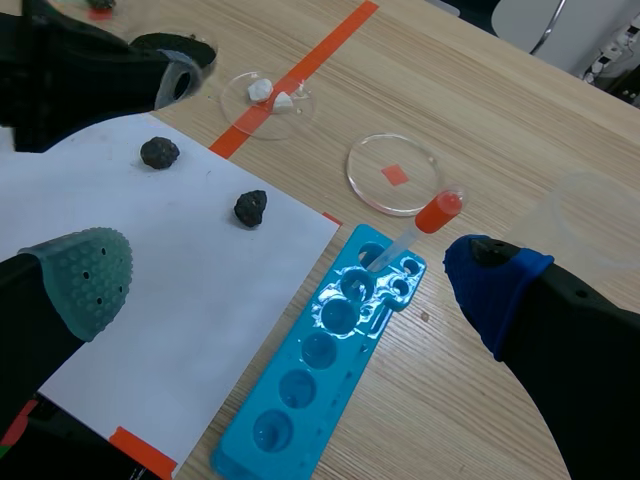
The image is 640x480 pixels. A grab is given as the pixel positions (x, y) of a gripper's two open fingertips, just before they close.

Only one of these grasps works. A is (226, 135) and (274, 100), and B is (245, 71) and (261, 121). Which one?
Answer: B

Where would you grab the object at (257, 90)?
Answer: [[250, 118], [269, 74]]

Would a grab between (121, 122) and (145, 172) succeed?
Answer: No

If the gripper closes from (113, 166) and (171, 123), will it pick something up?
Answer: No

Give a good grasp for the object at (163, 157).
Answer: [[147, 133], [175, 183]]

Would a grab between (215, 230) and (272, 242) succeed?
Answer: No

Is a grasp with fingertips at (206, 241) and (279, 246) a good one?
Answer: No

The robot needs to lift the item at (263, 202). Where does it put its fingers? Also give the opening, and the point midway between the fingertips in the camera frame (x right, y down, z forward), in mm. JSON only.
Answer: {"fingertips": [[222, 206], [276, 216]], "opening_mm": 44, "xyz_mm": [-62, -21, 316]}

